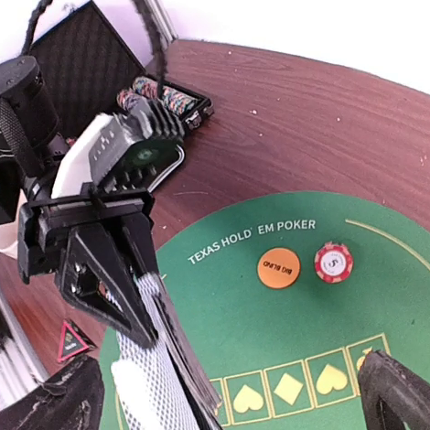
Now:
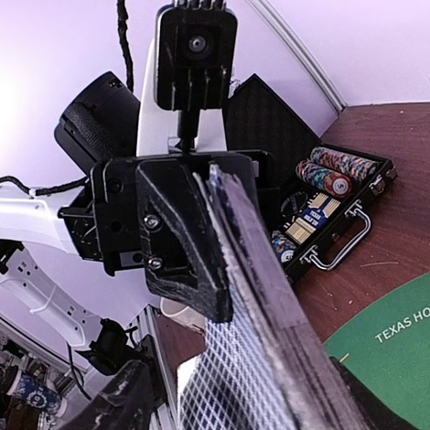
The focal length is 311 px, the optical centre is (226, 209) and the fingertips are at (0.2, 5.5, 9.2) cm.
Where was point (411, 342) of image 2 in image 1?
[220, 264]
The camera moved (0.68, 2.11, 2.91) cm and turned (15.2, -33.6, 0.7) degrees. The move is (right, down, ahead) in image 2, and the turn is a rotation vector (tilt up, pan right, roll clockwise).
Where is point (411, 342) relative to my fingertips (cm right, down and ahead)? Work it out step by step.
In image 1: (220, 264)
Lens distortion: too large to triangulate
Depth by eye ≈ 26.1 cm
Right of the camera ≈ 18.9 cm
Down from the camera ≈ 13.6 cm
Offset = (right, down, depth) - fingertips = (18.9, 13.6, 26.1) - (0.2, 5.5, 9.2) = (18.7, 8.1, 16.9) cm
Between the fingers? no
